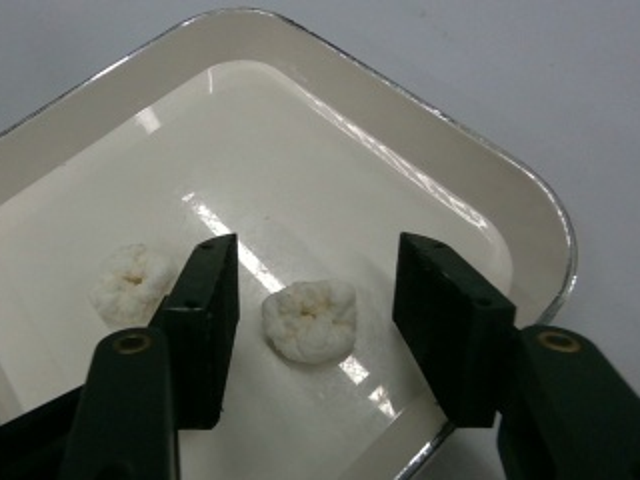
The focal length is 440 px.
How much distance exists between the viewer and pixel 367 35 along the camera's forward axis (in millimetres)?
176

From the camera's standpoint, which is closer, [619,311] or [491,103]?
[619,311]

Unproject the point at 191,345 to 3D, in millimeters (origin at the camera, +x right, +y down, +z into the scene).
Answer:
(-21, 17, 68)

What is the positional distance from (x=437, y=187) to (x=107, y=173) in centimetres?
11.0

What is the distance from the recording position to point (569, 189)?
13.7 cm

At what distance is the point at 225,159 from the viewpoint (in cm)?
14.5

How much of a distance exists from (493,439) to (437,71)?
0.124 meters

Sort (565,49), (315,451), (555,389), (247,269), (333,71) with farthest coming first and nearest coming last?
(565,49), (333,71), (247,269), (315,451), (555,389)

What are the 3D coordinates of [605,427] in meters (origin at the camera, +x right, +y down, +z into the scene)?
(0.033, 0.022, 0.053)

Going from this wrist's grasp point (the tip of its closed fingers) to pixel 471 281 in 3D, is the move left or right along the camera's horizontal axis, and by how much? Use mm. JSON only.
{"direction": "right", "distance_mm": 27}

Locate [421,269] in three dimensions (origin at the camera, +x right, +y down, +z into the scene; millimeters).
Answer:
(19, 6, 85)

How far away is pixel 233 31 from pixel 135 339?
0.134m

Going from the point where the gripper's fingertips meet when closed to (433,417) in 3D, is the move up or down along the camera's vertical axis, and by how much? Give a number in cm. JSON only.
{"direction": "down", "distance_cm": 3.0}

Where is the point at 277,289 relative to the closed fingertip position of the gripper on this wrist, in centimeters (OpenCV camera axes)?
(-1.1, 0.7, 0.9)

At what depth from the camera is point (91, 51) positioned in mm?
180

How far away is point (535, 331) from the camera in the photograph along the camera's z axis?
0.229 feet

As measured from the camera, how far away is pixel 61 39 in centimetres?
18.5

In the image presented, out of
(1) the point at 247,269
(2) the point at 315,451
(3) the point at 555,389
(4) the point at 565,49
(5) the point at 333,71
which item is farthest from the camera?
(4) the point at 565,49

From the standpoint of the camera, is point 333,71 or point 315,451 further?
point 333,71

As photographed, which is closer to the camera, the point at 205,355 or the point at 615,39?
the point at 205,355

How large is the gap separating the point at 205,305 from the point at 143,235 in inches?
2.91

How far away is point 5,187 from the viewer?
13.8 cm

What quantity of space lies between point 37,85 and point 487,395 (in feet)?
0.647

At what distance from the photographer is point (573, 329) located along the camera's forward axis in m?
0.117

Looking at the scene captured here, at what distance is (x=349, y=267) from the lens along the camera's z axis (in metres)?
0.124

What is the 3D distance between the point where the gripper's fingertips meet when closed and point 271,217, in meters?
0.028
